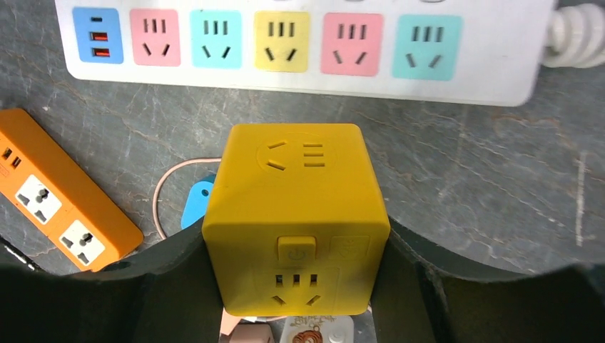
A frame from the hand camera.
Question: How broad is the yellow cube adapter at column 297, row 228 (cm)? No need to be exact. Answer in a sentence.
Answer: It measures about 6cm.

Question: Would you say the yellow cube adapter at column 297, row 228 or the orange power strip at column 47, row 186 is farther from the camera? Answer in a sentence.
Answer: The orange power strip is further.

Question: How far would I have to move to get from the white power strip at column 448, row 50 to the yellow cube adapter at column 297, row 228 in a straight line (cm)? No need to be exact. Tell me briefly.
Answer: Around 14cm, point to point.

